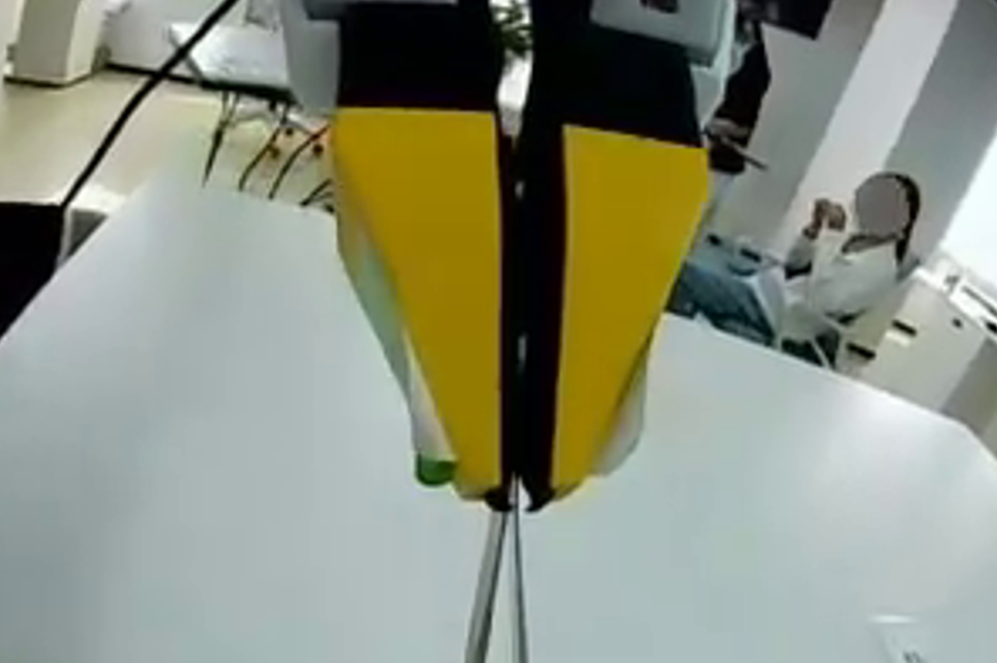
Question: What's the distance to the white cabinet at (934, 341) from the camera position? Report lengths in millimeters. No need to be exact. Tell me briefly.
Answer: Close to 2727 mm.

